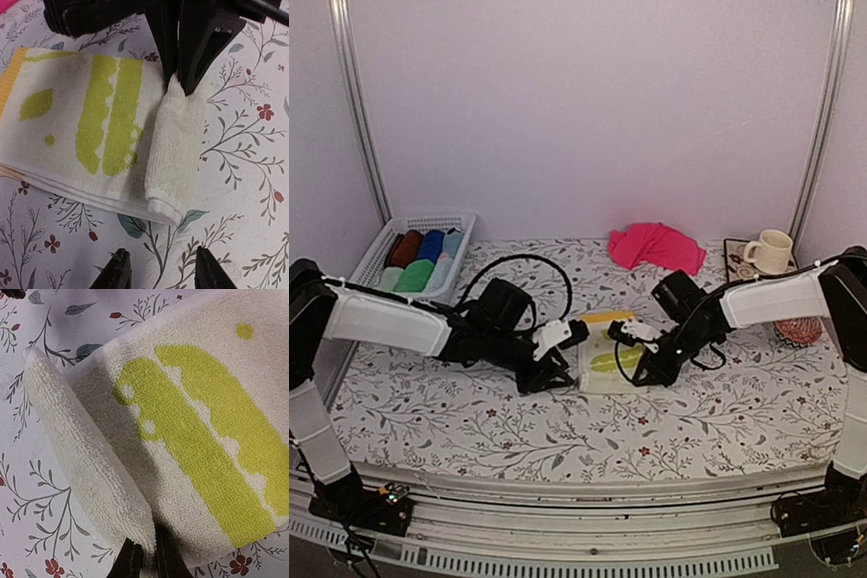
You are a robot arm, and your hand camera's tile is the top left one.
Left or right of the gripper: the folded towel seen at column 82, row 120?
left
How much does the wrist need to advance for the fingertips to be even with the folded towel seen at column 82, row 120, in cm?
9.6
